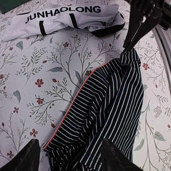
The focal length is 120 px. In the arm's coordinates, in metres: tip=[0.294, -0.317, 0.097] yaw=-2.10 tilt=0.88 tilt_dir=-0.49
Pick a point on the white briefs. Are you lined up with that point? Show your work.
White briefs: pixel (64, 19)
Spot straight below the gripper: (73, 141)
Error right in the image ≈ -0.018 m
Error up in the image ≈ 0.252 m
Image right, in the arm's axes = (cos(yaw), sin(yaw)) = (cos(-2.10), sin(-2.10)) = (-0.505, -0.863)
Image up, in the arm's axes = (-sin(yaw), cos(yaw)) = (0.863, -0.505)
Move = error right × image right + error up × image up = -0.018 × (-0.505, -0.863) + 0.252 × (0.863, -0.505) = (0.227, -0.112) m
New position = tip + move = (0.294, -0.317) + (0.227, -0.112) = (0.521, -0.429) m
Distance to move = √(0.227² + (-0.112)²) = 0.253 m
Lined up (within 0.02 m)? 0.253 ≥ 0.02, so no
